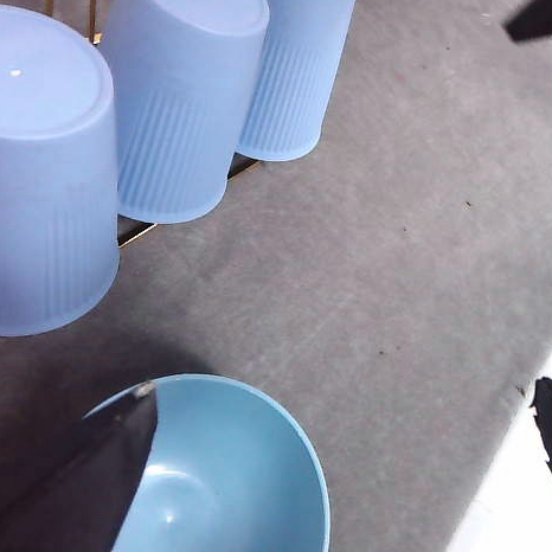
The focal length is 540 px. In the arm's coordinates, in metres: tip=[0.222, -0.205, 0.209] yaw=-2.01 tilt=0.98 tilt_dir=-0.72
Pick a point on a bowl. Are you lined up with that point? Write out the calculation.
Bowl: pixel (233, 480)
Spot straight below the gripper: (210, 509)
Gap right in the picture ≈ 0.007 m
Gap up in the picture ≈ 0.012 m
Picture right, in the arm's axes = (cos(yaw), sin(yaw)) = (cos(-2.01), sin(-2.01)) = (-0.425, -0.905)
Picture up, in the arm's axes = (-sin(yaw), cos(yaw)) = (0.905, -0.425)
Move = gap right * picture right + gap up * picture up = 0.007 * (-0.425, -0.905) + 0.012 * (0.905, -0.425) = (0.008, -0.011) m
Target = tip + move = (0.222, -0.205) + (0.008, -0.011) = (0.230, -0.216) m
Length of the move = sqrt(0.008^2 + (-0.011)^2) = 0.014 m
Lined up (within 0.02 m)? 0.014 < 0.02, so yes
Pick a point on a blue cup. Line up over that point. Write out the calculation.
Blue cup: pixel (38, 252)
Spot straight below the gripper: (210, 509)
Gap right in the picture ≈ -0.086 m
Gap up in the picture ≈ 0.066 m
Picture right, in the arm's axes = (cos(yaw), sin(yaw)) = (cos(-2.01), sin(-2.01)) = (-0.425, -0.905)
Picture up, in the arm's axes = (-sin(yaw), cos(yaw)) = (0.905, -0.425)
Move = gap right * picture right + gap up * picture up = -0.086 * (-0.425, -0.905) + 0.066 * (0.905, -0.425) = (0.096, 0.050) m
Target = tip + move = (0.222, -0.205) + (0.096, 0.050) = (0.318, -0.155) m
Length of the move = sqrt(0.096^2 + 0.050^2) = 0.108 m
Lined up already (within 0.02 m)? 0.108 >= 0.02, so no
